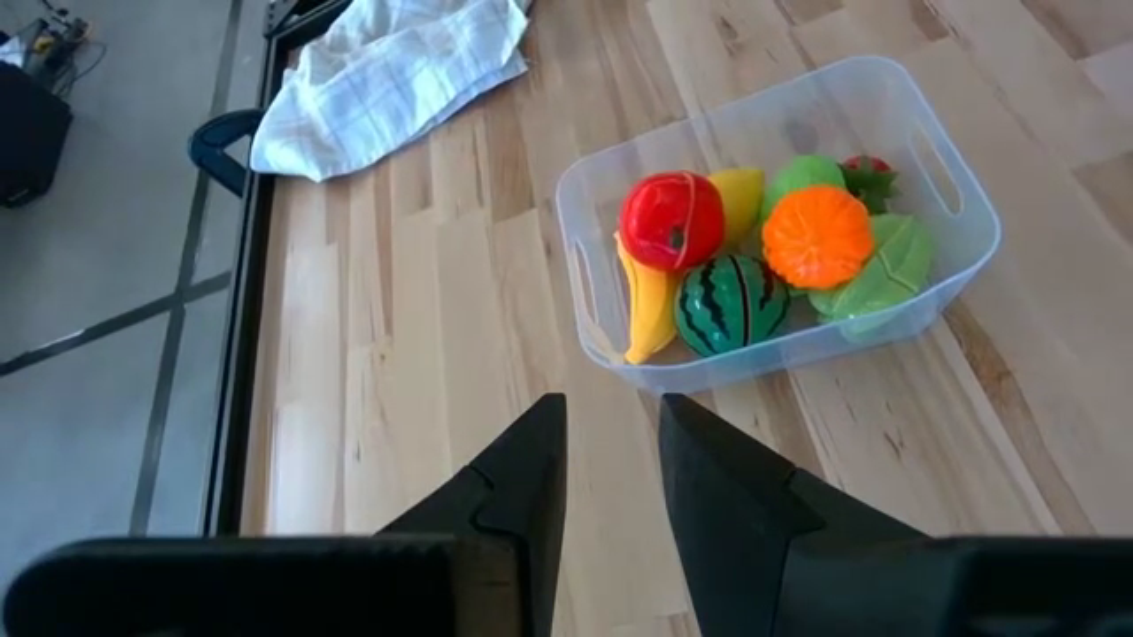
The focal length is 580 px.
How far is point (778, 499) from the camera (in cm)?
6.7
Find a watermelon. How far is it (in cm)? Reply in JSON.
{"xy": [724, 305], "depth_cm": 30.6}
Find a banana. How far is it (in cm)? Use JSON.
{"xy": [648, 310], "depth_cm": 33.9}
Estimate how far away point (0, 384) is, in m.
2.246
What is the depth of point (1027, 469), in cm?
27.5
